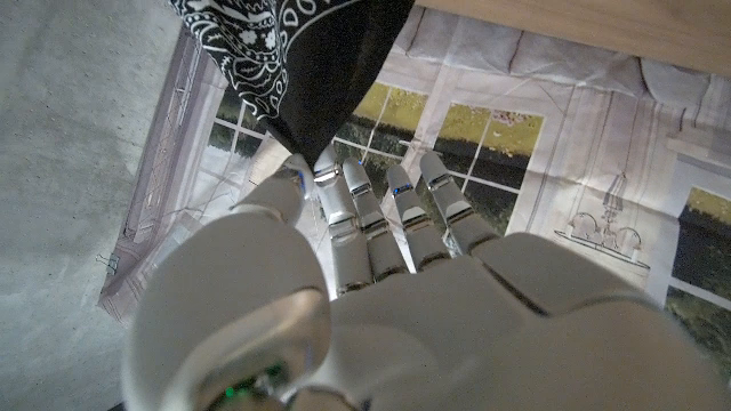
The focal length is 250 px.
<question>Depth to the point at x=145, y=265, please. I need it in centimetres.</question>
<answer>approx. 65 cm</answer>
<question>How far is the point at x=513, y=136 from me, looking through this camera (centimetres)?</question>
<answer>approx. 41 cm</answer>
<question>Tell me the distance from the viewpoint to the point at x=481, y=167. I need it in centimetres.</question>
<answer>approx. 41 cm</answer>
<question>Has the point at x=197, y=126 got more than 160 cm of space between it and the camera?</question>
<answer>no</answer>
